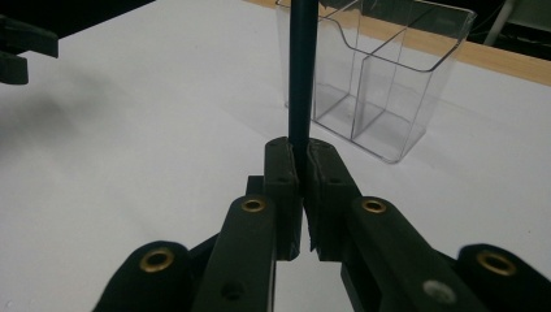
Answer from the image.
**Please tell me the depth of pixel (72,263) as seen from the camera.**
Roughly 0.199 m from the viewpoint.

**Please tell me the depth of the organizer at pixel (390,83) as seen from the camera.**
Roughly 0.185 m from the viewpoint.

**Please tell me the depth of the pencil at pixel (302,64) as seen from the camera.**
Roughly 0.080 m from the viewpoint.

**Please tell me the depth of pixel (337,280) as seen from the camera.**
Roughly 0.177 m from the viewpoint.

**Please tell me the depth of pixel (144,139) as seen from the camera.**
Roughly 0.278 m from the viewpoint.

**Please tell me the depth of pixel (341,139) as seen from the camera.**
Roughly 0.256 m from the viewpoint.

